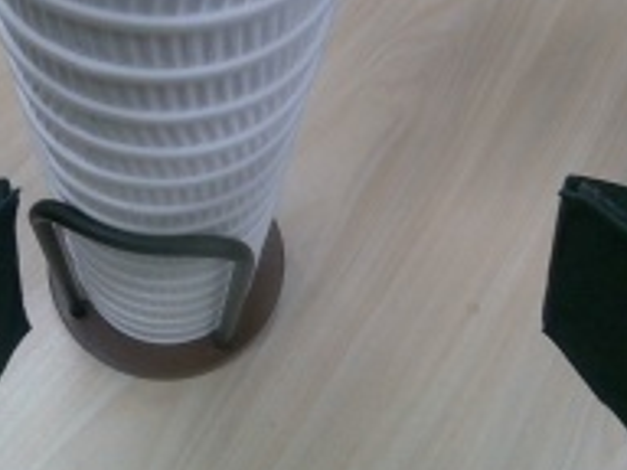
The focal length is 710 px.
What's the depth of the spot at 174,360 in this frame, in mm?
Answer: Its depth is about 302 millimeters.
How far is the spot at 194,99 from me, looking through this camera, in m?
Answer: The spot at 194,99 sits about 0.141 meters away.
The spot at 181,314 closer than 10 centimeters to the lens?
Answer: no
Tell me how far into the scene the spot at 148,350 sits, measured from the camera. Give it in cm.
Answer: The spot at 148,350 sits about 30.0 centimeters away.
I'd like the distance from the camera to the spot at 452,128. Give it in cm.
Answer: 39.6 centimeters, roughly.
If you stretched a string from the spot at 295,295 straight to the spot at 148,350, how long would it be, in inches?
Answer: Roughly 2.9 inches.
